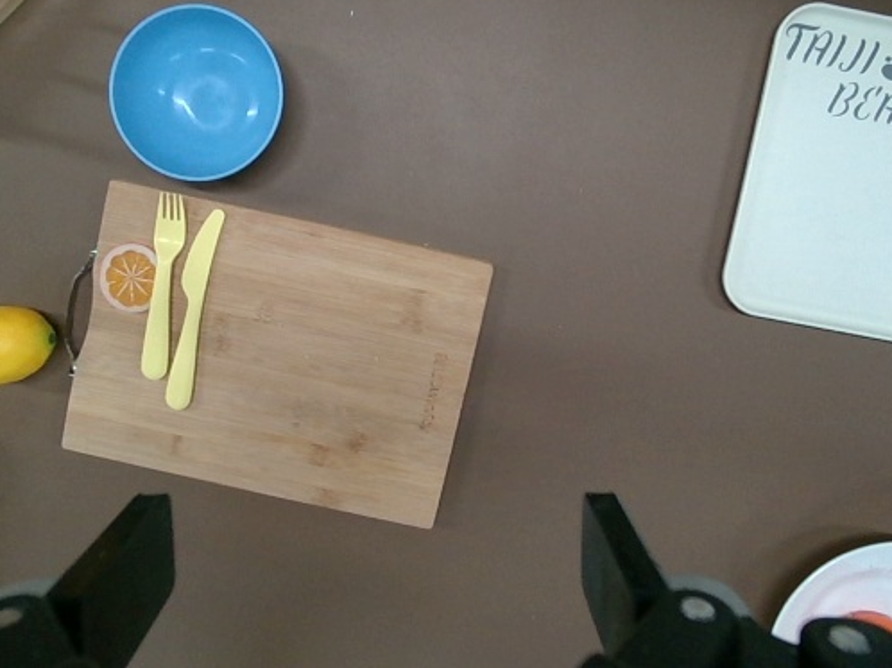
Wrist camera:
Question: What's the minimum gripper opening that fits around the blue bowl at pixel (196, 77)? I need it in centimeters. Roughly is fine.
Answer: 13 cm

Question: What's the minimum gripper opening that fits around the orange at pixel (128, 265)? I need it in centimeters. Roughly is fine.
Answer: 5 cm

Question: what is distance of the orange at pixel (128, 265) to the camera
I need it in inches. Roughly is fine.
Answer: 23 in

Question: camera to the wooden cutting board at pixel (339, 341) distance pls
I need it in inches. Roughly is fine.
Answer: 23 in

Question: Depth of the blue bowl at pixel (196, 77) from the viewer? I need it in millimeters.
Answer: 572 mm

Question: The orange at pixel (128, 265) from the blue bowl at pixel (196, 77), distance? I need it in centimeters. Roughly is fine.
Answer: 17 cm

